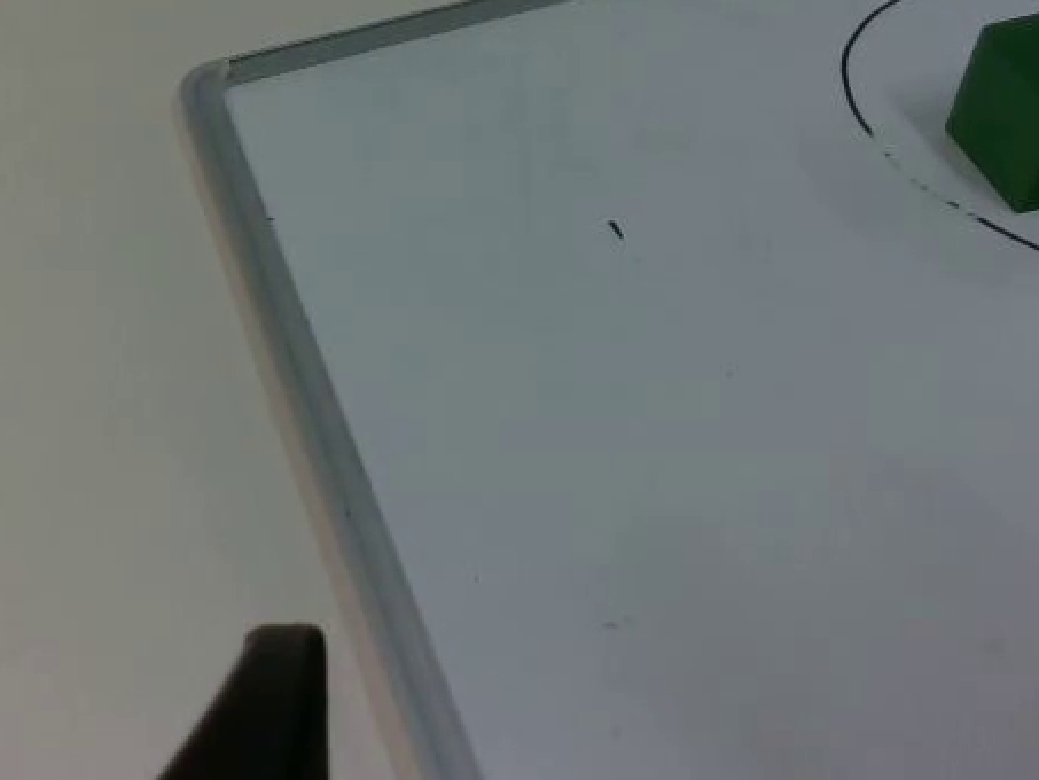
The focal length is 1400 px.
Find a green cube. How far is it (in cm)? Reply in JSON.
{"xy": [1019, 118], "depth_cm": 49.7}
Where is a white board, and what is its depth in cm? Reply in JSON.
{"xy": [707, 393], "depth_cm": 46.8}
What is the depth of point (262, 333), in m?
0.499
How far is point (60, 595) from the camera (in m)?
0.433
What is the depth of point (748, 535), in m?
0.431
